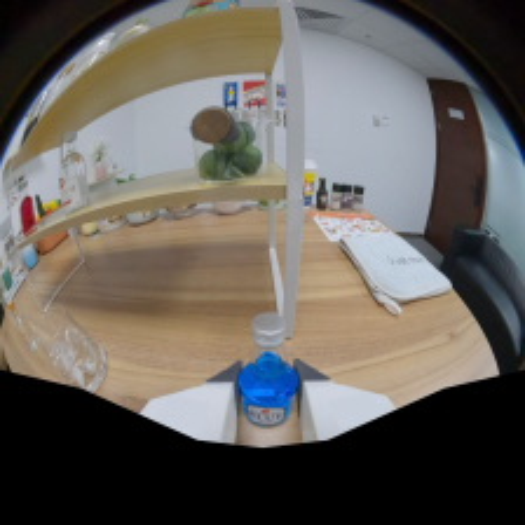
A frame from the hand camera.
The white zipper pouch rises 0.021 metres from the table.
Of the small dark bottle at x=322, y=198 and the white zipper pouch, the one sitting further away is the small dark bottle.
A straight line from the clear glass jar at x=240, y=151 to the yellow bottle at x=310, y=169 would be 0.449 metres long.
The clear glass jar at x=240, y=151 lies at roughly 0.127 metres from the camera.
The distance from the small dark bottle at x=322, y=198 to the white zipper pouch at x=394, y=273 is 0.364 metres.
